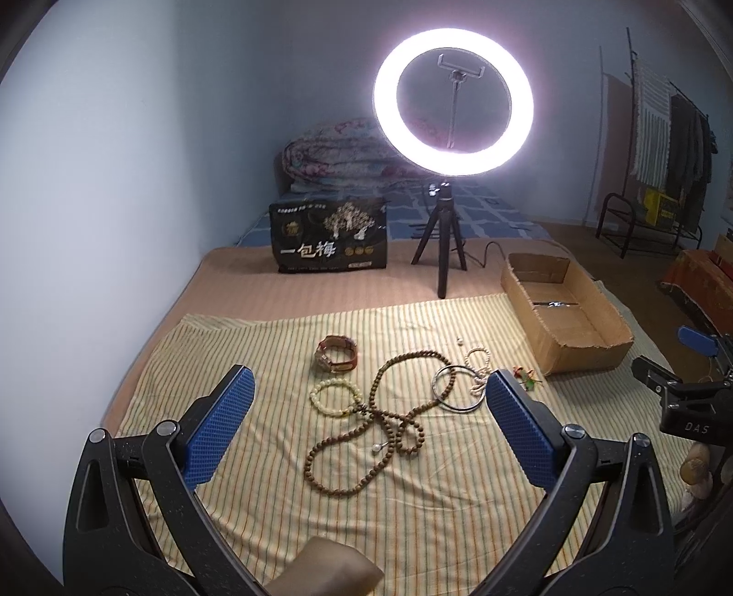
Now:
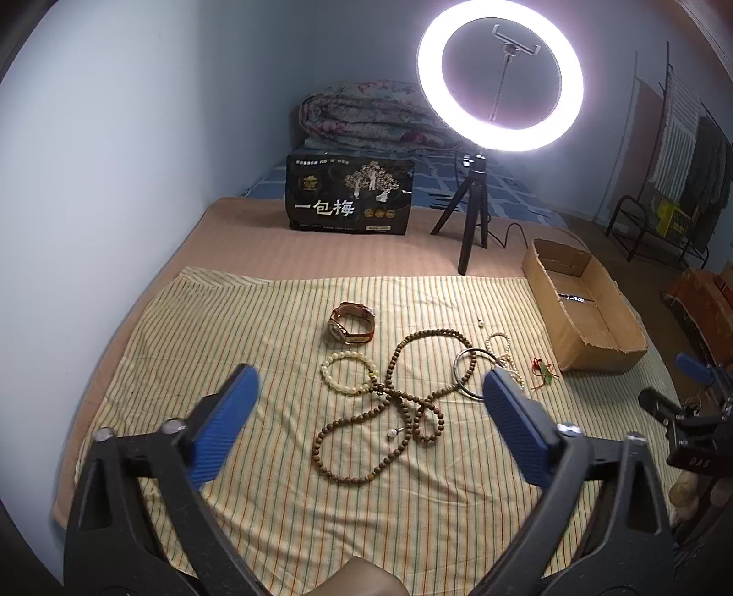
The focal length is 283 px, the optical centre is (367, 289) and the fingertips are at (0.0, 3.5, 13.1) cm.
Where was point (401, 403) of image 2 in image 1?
[383, 420]
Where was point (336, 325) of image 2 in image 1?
[321, 356]
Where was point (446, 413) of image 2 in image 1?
[428, 426]
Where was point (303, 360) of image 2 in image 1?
[294, 389]
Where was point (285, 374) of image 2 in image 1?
[278, 403]
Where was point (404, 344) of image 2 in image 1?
[386, 367]
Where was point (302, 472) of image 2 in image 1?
[296, 487]
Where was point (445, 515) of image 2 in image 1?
[431, 521]
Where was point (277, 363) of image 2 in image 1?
[271, 393]
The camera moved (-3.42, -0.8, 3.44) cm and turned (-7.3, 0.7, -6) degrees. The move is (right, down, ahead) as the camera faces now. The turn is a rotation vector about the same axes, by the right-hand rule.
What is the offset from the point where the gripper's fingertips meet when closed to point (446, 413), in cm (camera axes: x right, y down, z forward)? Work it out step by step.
Match in image 1: (428, 426)
Lens distortion: too large to triangulate
Depth ≈ 27.4 cm
Right of the camera ≈ 8.5 cm
Down from the camera ≈ 13.3 cm
From the fingertips = (right, down, depth) - fingertips = (8.5, 13.3, 27.4) - (0.0, 3.5, 13.1) = (8.5, 9.8, 14.3) cm
If I closed now, would that point be between the fingertips? no
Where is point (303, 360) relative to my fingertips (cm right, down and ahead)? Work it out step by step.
Match in image 1: (294, 389)
Lens distortion: too large to triangulate
Depth ≈ 31.5 cm
Right of the camera ≈ -7.4 cm
Down from the camera ≈ 8.2 cm
From the fingertips = (right, down, depth) - fingertips = (-7.4, 8.2, 31.5) - (0.0, 3.5, 13.1) = (-7.4, 4.7, 18.4) cm
If I closed now, would that point be between the fingertips? no
